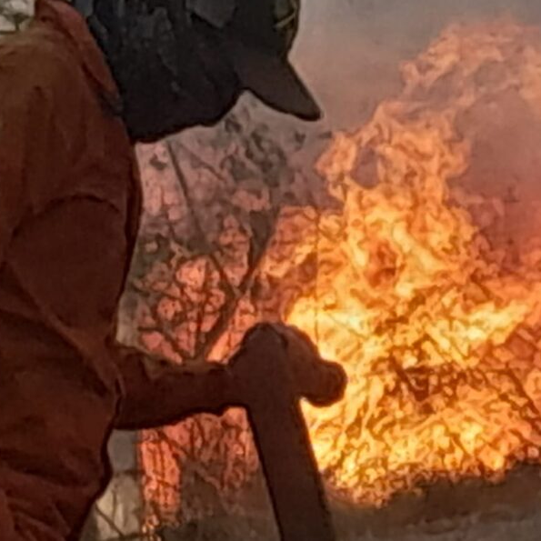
Say how far the dark baseball cap at pixel (250, 10) is from the cap brim at pixel (274, 82). (in m) Answer in JSON.
=> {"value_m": 0.08}
Say how far the surface at (181, 381) is from the surface at (85, 99). (in m) Answer in JSON.
=> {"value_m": 0.37}
Say how far the surface at (170, 391) is from the surface at (19, 325). (in m) Answer in JSON.
=> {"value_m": 0.29}
Give me the range from the camera to the dark baseball cap. (in m) Answer in JSON.
=> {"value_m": 2.44}
Is the cap brim out past 4 m from the camera? Answer in JSON.
=> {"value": false}
How far does the camera sit from the surface at (170, 391) in m? Answer in JSON.
=> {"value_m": 2.52}
